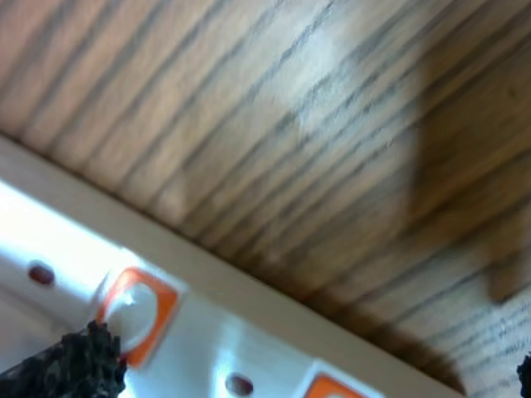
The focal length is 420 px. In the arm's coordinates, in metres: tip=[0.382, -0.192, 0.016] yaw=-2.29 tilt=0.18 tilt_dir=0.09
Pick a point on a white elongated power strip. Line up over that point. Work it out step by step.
White elongated power strip: pixel (244, 362)
Where the gripper would land: (339, 295)
Gap right in the picture ≈ -0.020 m
Gap up in the picture ≈ -0.006 m
Picture right, in the arm's axes = (cos(yaw), sin(yaw)) = (cos(-2.29), sin(-2.29)) = (-0.659, -0.752)
Picture up, in the arm's axes = (-sin(yaw), cos(yaw)) = (0.752, -0.659)
Move = gap right × picture right + gap up × picture up = -0.020 × (-0.659, -0.752) + (-0.006) × (0.752, -0.659) = (0.009, 0.019) m
New position = tip + move = (0.382, -0.192) + (0.009, 0.019) = (0.391, -0.173) m
Length of the move = √(0.009² + 0.019²) = 0.021 m
Lined up before the move (within 0.02 m)? 0.021 ≥ 0.02, so no
